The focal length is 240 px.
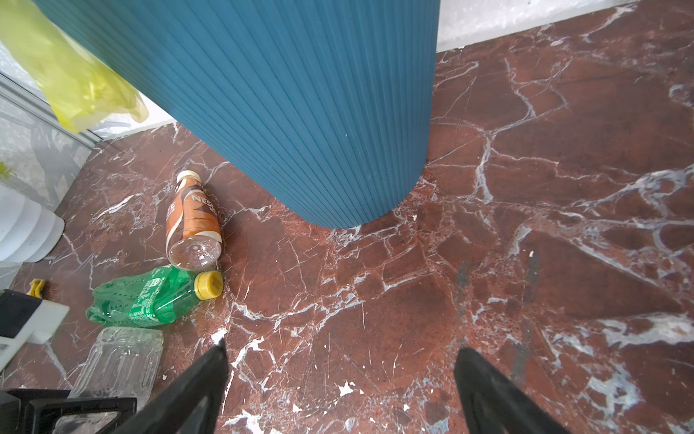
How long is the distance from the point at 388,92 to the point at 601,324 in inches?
8.60

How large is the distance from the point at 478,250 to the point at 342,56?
7.68 inches

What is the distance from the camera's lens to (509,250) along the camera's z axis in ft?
0.710

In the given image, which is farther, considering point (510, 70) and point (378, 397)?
point (510, 70)

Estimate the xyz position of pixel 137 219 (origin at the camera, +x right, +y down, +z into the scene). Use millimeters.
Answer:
(-348, 1, 425)

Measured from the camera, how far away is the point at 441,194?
0.259 m

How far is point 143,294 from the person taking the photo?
0.941 ft

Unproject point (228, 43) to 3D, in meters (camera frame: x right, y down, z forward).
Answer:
(-0.043, -0.065, 0.097)

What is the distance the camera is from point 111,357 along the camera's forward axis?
0.255 metres

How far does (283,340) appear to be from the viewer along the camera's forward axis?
25.2 centimetres

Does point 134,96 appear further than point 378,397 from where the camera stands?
No

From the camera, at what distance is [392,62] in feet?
0.445

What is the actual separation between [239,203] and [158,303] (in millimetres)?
148

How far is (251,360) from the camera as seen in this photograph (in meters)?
0.255

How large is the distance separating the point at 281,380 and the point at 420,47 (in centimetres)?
28.0

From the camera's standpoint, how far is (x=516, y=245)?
0.216 metres

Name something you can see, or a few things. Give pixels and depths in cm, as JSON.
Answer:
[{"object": "bin", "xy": [300, 113], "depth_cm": 13.3}, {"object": "brown bottle", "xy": [194, 217], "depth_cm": 29.3}]

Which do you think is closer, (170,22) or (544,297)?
(170,22)
